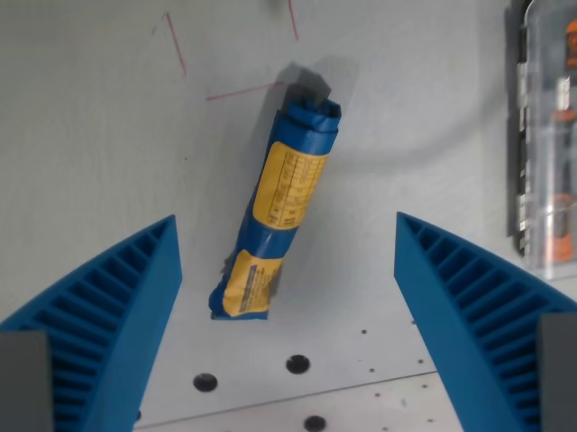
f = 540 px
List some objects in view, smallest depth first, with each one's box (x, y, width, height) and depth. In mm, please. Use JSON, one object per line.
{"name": "blue and yellow tube", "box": [209, 100, 132, 220], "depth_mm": 288}
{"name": "clear plastic case", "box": [519, 0, 58, 279], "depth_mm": 303}

